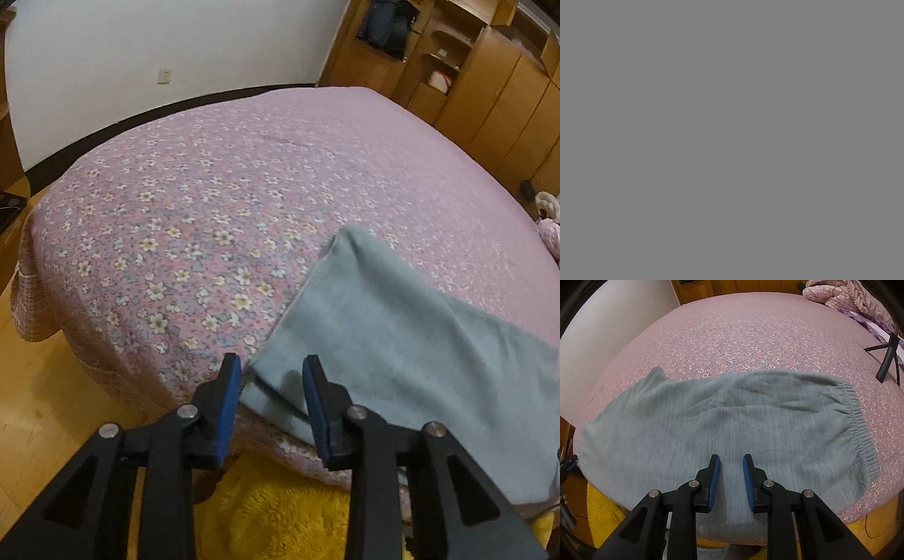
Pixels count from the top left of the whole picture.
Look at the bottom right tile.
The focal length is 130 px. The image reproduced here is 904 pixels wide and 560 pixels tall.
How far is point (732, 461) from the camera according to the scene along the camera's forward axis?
0.343ft

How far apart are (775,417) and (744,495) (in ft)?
0.234

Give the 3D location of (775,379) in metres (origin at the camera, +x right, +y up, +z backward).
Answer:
(0.045, 0.046, -0.120)

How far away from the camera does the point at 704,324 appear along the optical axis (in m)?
0.254

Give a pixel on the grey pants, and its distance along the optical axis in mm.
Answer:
[723,420], 118 mm

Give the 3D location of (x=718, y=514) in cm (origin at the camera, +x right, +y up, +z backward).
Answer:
(-1.0, -7.0, -8.7)

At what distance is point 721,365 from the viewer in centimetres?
16.5

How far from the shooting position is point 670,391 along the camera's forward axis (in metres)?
0.139

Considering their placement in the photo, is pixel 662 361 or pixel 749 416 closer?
pixel 749 416

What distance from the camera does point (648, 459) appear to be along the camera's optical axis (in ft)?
0.388

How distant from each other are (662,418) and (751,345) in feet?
0.553

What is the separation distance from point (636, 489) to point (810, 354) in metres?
0.295

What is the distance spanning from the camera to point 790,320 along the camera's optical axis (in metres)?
0.227

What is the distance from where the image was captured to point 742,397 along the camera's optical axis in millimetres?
122

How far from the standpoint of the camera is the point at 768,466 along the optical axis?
0.098 m

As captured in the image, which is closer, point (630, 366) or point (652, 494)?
point (652, 494)

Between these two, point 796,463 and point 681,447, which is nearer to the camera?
point 796,463

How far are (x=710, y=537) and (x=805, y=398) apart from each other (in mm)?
154
